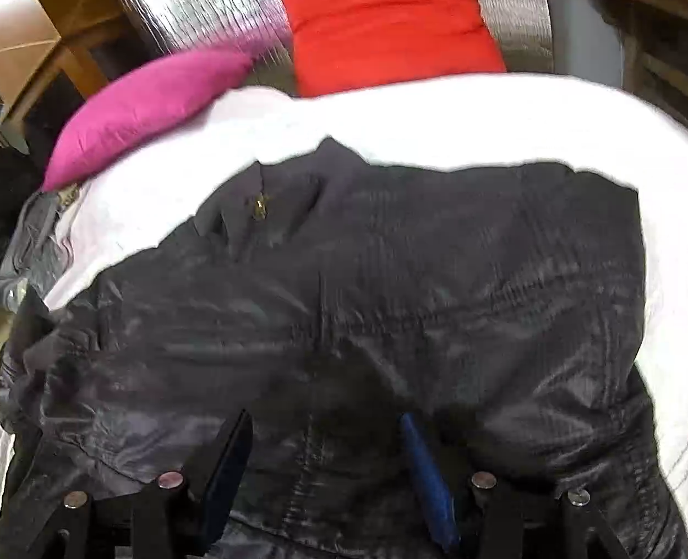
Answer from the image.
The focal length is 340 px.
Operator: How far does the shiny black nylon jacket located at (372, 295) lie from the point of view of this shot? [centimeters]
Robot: 17.4
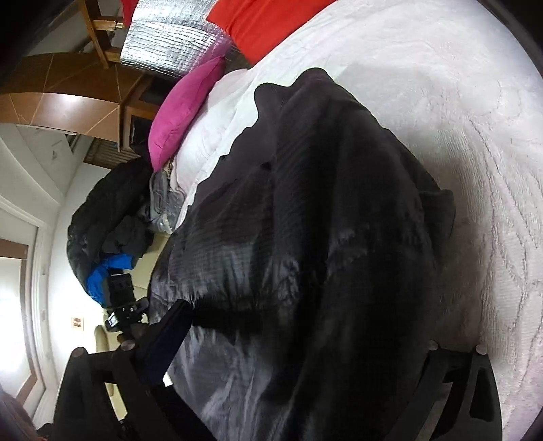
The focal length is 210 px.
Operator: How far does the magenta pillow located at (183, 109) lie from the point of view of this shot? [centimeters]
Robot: 43.8
